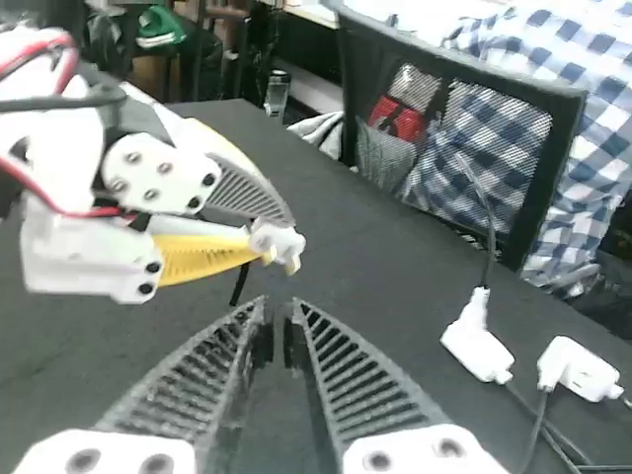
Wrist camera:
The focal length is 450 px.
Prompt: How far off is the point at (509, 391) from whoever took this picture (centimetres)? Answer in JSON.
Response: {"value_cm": 37.4}

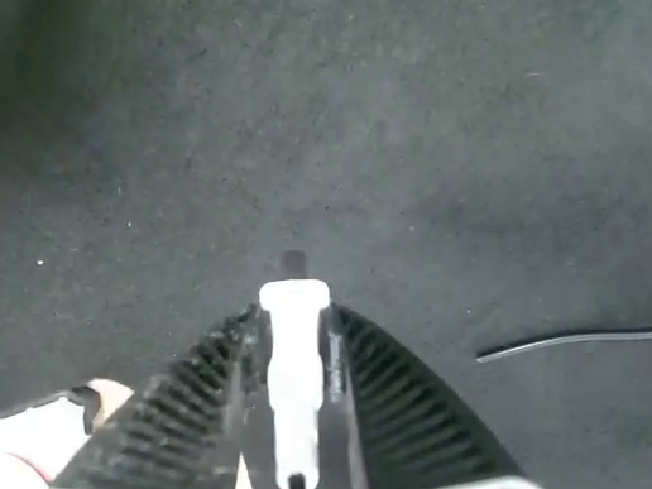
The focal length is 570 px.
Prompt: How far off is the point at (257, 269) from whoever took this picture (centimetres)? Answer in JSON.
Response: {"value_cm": 20.0}

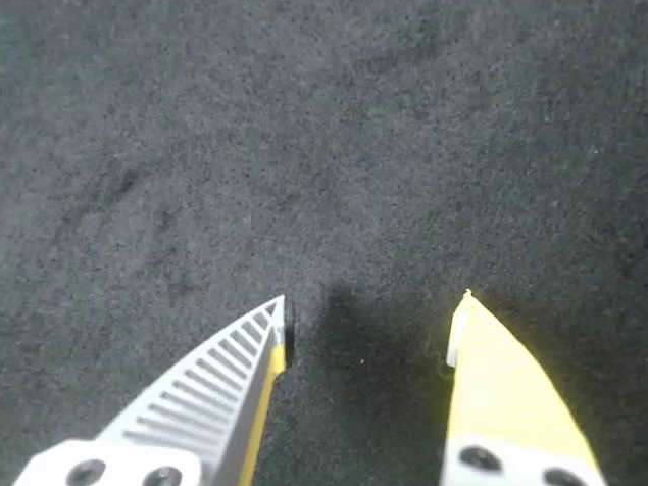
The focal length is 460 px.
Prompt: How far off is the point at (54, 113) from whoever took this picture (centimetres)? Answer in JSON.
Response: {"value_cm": 14.7}

